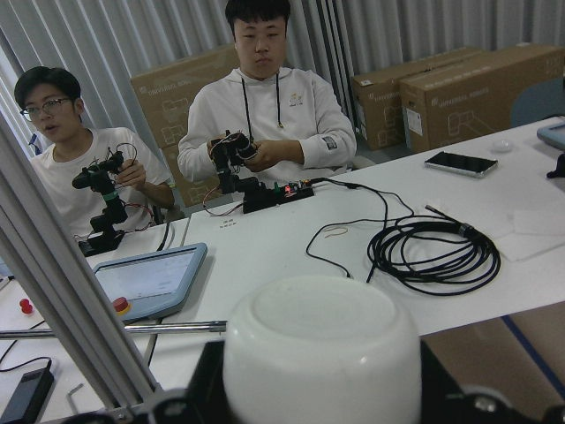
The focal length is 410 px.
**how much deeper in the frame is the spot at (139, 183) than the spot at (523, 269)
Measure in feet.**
2.1 feet

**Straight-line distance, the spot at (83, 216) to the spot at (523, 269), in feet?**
4.4 feet

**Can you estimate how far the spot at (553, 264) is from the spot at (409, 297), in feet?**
0.8 feet

